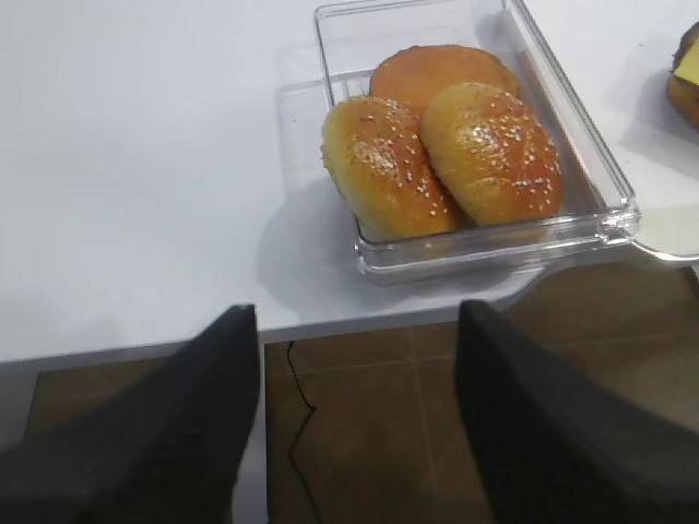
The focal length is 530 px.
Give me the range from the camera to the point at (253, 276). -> approx. 11.7 in
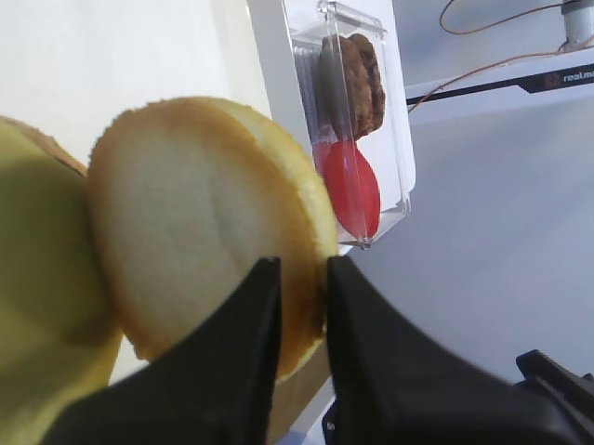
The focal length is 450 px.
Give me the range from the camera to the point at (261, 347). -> approx. 3.3 in
